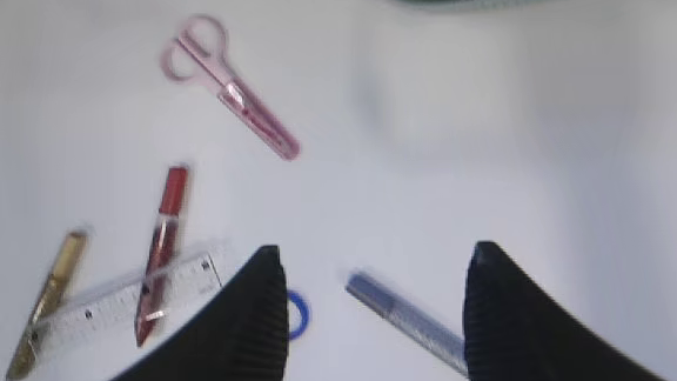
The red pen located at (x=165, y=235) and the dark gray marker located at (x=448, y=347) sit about 20.5 centimeters from each other.
